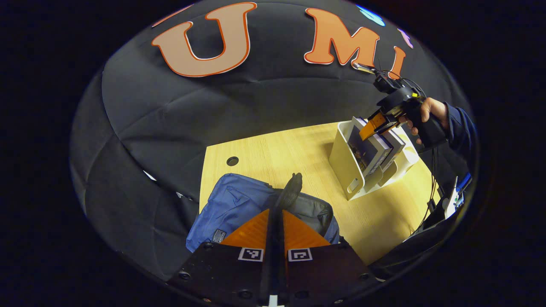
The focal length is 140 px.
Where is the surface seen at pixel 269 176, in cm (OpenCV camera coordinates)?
(-0.9, 8.9, 53.8)

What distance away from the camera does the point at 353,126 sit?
38.8 centimetres

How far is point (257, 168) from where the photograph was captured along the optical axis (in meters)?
0.568

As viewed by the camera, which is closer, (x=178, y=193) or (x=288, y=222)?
(x=288, y=222)

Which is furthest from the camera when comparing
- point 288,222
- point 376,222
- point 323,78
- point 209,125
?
point 209,125

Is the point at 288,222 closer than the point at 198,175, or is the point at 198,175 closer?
the point at 288,222

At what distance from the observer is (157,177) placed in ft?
1.788

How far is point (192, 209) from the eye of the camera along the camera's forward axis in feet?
2.386

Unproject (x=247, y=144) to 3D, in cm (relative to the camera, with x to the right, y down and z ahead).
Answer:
(-12.1, -6.7, 66.9)

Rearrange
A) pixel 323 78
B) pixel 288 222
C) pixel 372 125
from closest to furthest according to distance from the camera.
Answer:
1. pixel 288 222
2. pixel 372 125
3. pixel 323 78

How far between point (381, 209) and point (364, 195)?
0.107 meters

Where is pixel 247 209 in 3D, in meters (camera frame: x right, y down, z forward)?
(-0.067, 0.164, 0.344)

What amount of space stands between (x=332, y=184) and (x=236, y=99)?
1.718ft

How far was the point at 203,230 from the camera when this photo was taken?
0.928 feet

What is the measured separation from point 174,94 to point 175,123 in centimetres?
14.5

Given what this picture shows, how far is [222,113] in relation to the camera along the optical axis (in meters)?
0.503

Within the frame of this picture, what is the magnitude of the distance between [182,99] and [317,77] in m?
0.512

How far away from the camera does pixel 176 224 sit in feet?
1.714

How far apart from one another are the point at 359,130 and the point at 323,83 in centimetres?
27.1

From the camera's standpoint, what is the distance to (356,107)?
0.623m

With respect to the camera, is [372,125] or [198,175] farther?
[198,175]

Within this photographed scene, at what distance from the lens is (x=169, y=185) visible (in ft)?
2.026

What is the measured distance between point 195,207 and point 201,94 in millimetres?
791
